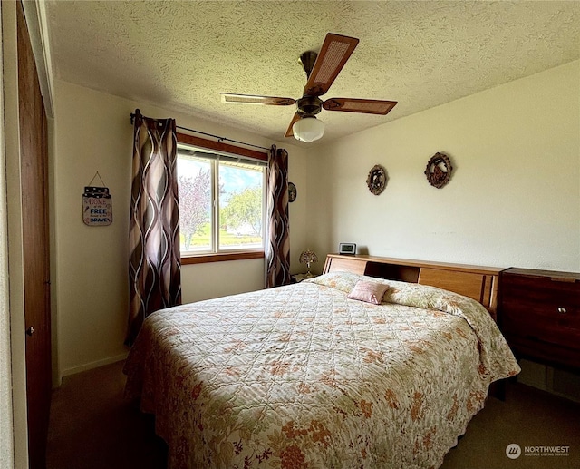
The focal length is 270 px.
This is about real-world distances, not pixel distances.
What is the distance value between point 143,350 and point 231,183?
2.17m

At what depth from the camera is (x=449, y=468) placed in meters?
1.44

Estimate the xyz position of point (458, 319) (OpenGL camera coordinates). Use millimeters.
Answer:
(1134, -575, -1804)

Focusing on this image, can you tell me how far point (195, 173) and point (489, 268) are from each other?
3.10 meters

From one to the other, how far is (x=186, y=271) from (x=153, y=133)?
4.74 feet

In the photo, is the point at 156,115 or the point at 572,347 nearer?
the point at 572,347

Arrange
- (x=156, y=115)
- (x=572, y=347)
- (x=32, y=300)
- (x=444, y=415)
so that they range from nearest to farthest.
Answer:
(x=32, y=300) → (x=444, y=415) → (x=572, y=347) → (x=156, y=115)

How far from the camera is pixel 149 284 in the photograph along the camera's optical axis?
8.49ft

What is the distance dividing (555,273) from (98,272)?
3.75 metres

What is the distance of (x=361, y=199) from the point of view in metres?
3.42

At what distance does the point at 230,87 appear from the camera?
2330 millimetres

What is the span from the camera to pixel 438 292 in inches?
81.7

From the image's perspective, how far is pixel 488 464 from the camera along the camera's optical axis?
4.86ft

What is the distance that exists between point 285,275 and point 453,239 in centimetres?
199

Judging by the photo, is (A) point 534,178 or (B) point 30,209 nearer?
(B) point 30,209

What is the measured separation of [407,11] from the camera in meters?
1.52

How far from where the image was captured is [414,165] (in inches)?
114

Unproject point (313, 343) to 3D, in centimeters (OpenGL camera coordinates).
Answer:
(13, -59, -146)

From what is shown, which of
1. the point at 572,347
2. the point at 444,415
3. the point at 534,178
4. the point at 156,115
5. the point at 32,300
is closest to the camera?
the point at 32,300

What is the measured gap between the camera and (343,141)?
3650 millimetres

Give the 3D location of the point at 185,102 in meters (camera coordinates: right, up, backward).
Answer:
(-1.04, 1.30, -2.65)

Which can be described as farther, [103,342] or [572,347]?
[103,342]

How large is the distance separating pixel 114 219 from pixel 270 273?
1.83 m
